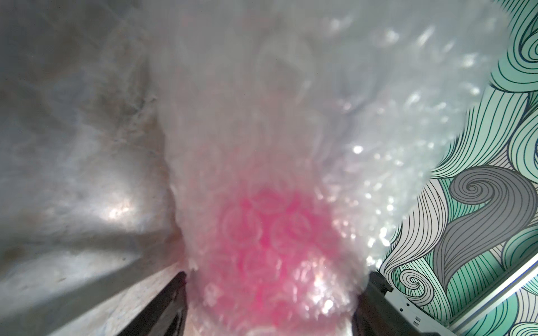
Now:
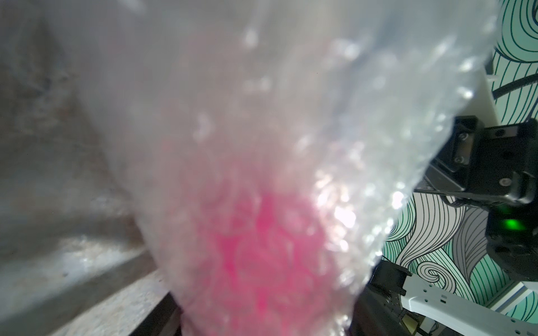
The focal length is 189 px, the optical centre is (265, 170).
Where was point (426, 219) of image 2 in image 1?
[411, 229]
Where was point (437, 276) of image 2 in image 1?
[417, 284]
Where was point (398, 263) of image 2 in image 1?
[382, 270]
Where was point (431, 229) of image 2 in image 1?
[415, 239]
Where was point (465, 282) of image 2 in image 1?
[443, 290]
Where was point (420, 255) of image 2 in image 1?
[403, 263]
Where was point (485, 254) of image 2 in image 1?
[462, 265]
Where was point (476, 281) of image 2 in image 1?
[452, 290]
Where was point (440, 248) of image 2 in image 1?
[422, 257]
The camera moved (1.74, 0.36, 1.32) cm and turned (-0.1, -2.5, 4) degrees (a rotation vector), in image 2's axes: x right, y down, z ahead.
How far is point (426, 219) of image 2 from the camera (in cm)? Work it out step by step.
In image 1: (411, 229)
Lens distortion: small
Corrected for the turn = (411, 229) rotated by (0.1, 2.5, -4) degrees = (429, 220)
Shift in x = 429 − 426 = 3 px, too small to triangulate
Depth by eye ≈ 61.4 cm
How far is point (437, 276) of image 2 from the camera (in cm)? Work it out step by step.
In image 1: (417, 284)
Lens distortion: small, but non-square pixels can throw off triangulation
Depth by eye ≈ 64.3 cm
